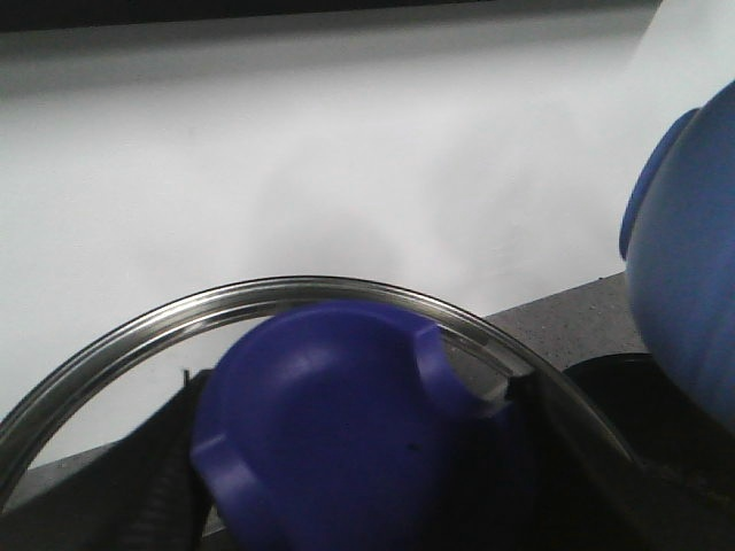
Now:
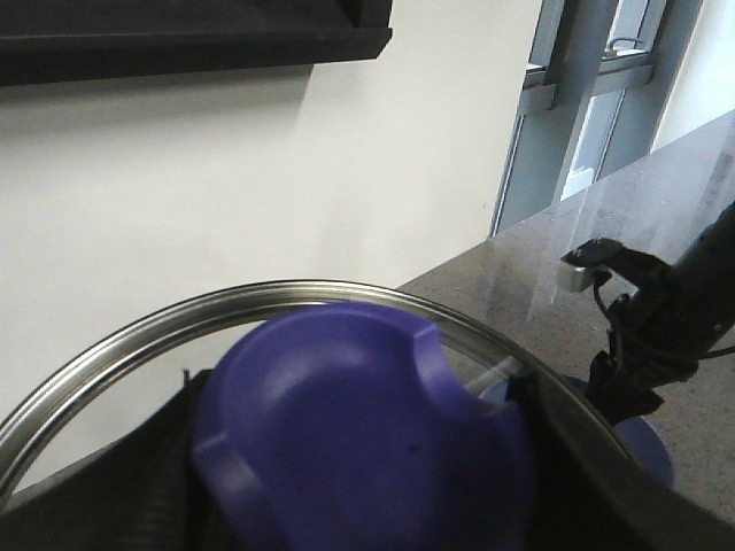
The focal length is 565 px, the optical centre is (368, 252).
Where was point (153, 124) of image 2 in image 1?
[505, 52]
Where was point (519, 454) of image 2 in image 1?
on the gripper
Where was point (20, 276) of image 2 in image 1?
[379, 183]
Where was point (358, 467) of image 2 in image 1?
moved
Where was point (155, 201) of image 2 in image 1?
[489, 128]
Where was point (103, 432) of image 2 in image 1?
hidden
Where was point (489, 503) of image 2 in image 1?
on the gripper
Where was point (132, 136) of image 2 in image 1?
[486, 62]
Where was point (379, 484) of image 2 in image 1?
moved
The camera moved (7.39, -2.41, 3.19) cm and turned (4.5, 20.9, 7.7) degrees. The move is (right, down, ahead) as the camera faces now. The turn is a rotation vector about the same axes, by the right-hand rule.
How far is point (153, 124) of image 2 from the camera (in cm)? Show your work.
Same point in image 1: (505, 52)
Lens distortion: small
Without the rotation = (505, 52) rotated by (-4.5, -20.9, -7.7) degrees = (272, 101)
Parallax in x = 272 - 153 = 119 px
Pixels from centre = 272 - 368 = -96 px
Depth = (focal length · move right - pixels from centre · move ahead) / parallax = (565 · 7.39 - (-96) · 3.19) / 119 = (4175.35 - (-306.24)) / 119 = 4481.59 / 119 = 37.7 cm
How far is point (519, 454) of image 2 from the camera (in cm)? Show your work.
Same point in image 1: it moves with the camera, so can't triangulate
Depth by eye ≈ 9.0 cm
